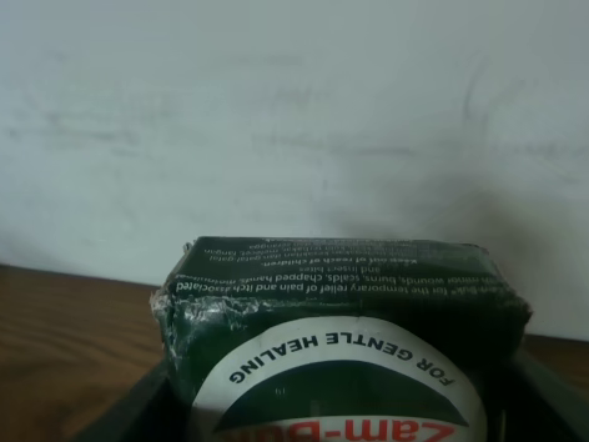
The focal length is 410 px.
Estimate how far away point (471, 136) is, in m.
0.159
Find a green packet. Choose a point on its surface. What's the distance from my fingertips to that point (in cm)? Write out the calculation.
Where the fingertips would meet: at (324, 371), depth ≈ 9.5 cm
Green packet: at (338, 337), depth ≈ 6.5 cm
Ahead = object depth - fingertip depth = 6.5 - 9.5 = -3.0 cm
Right of the fingertips ≈ 0.2 cm
Down from the fingertips ≈ -1.6 cm
Total distance = √(ahead² + right² + down²) = √((-3.0)² + 0.2² + (-1.6)²) = 3.4 cm
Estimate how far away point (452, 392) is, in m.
0.069
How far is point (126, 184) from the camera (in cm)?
23.1
